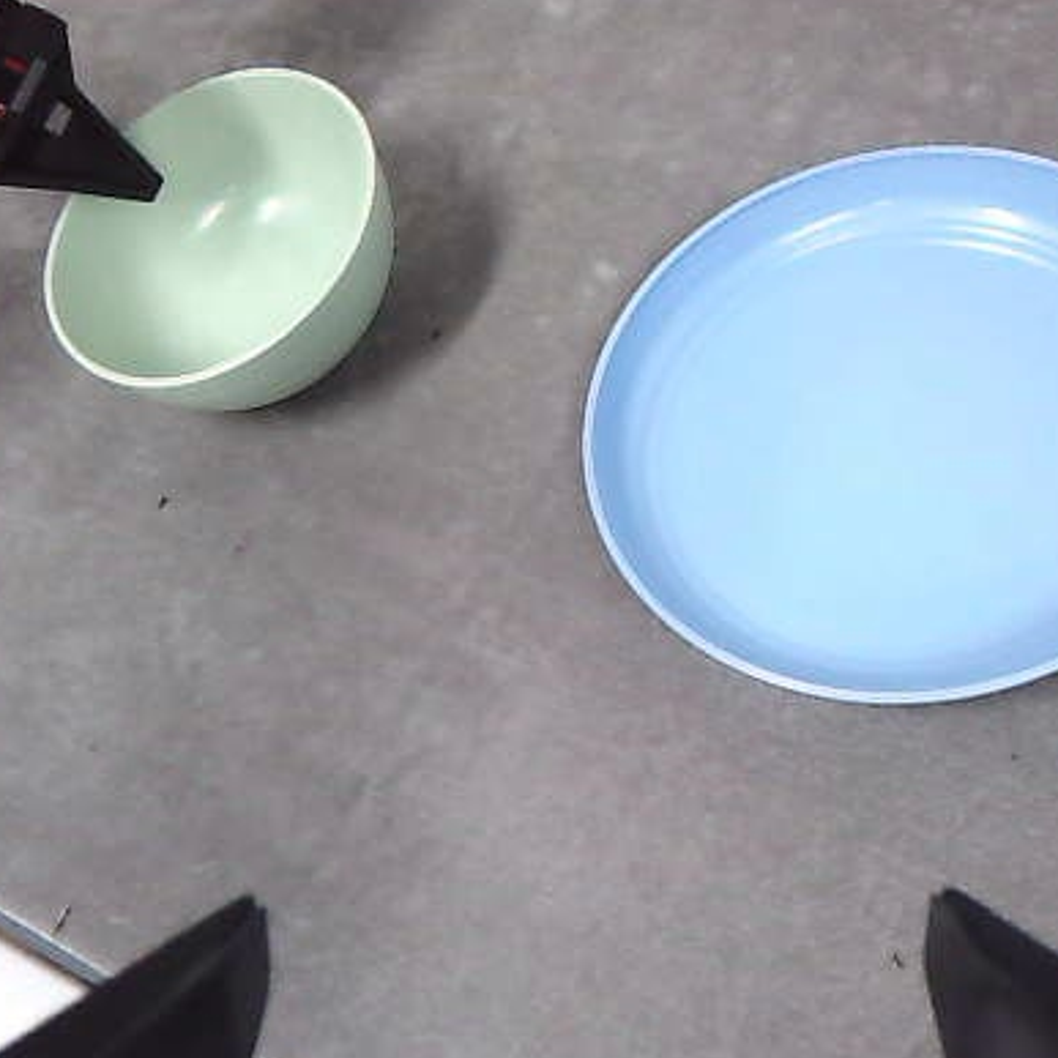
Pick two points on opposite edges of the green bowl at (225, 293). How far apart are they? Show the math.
Actual size ≈ 13.4 cm
Opposite edges: (121, 383), (351, 101)
Size in pixels = √((351 − 121)² + (383 − 101)²) = 364 px
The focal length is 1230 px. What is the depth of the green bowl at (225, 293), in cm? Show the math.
Depth = focal length × actual size ÷ size in pixels = 1230 × 13.4 ÷ 364 = 45.3 cm
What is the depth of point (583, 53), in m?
0.514
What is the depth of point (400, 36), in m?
0.549
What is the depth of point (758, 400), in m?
0.416
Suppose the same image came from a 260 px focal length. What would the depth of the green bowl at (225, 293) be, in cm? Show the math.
Depth = focal length × actual size ÷ size in pixels = 260 × 13.4 ÷ 364 = 9.6 cm
